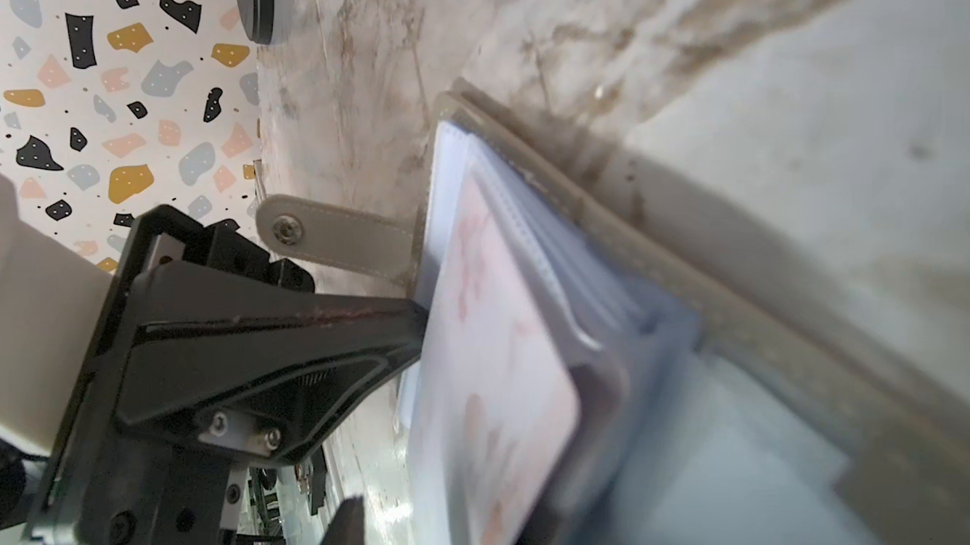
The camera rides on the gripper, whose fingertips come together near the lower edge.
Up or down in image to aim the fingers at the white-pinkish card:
up
